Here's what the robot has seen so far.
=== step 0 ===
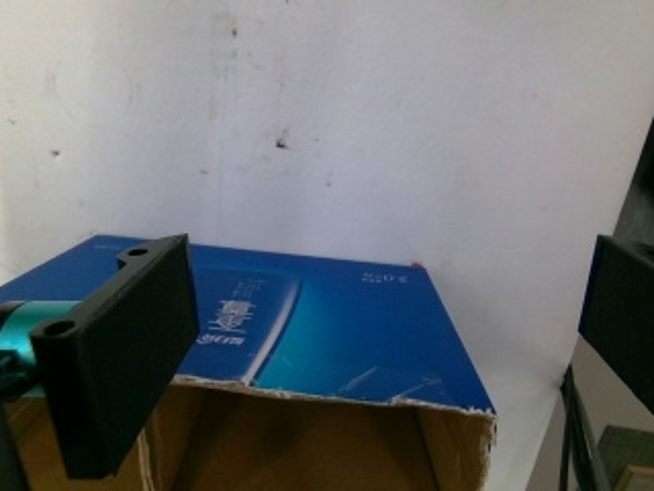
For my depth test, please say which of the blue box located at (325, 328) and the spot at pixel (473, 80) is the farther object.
the spot at pixel (473, 80)
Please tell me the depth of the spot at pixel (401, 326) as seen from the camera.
24.9cm
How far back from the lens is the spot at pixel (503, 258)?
34.5cm
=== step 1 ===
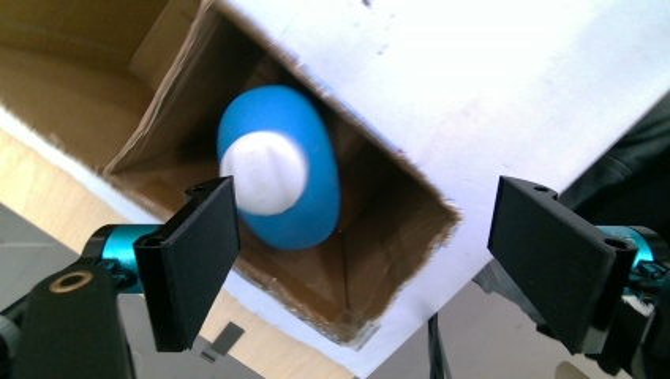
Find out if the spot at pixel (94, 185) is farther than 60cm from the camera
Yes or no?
no
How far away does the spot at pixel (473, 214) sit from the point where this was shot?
34.6cm
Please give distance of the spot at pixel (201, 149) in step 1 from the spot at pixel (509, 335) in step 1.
122.6cm
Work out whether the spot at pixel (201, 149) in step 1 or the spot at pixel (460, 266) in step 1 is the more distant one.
the spot at pixel (460, 266) in step 1
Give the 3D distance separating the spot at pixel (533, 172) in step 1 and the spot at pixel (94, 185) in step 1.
43.7cm
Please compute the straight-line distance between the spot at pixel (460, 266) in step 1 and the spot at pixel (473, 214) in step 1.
5.9cm
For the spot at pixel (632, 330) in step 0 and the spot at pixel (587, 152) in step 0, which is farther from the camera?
the spot at pixel (587, 152) in step 0
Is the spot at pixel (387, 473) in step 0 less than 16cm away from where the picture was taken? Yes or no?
no
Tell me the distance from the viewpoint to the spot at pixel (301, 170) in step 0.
32.0cm
